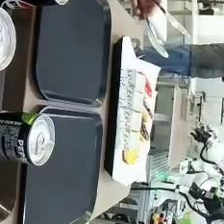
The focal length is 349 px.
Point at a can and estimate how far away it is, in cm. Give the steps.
Location: (2, 136)
Edge pixels: (0, 158), (4, 111)
Size in pixels = √((4 - 0)² + (158 - 111)²) = 47 px
True size ≈ 4.9 cm
Depth = focal length · true size / size in pixels = 349 · 4.9 / 47 = 36.4 cm
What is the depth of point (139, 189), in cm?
264.2
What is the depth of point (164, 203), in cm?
288.8
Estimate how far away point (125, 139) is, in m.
0.926
